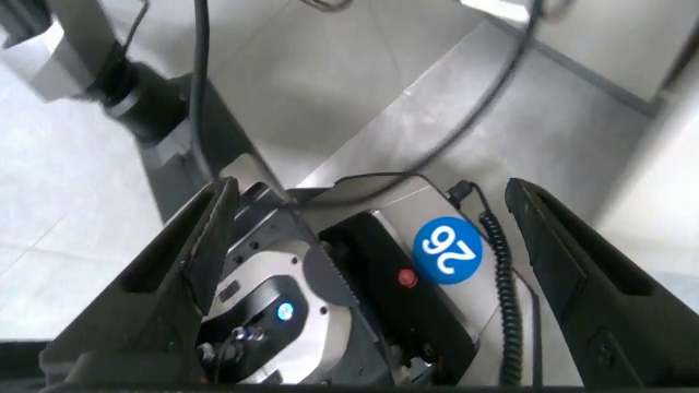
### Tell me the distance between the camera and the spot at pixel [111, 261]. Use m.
I'd say 0.83 m.

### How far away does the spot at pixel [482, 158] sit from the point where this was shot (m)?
About 0.74 m.

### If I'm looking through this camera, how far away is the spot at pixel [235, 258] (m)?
Looks like 0.41 m.

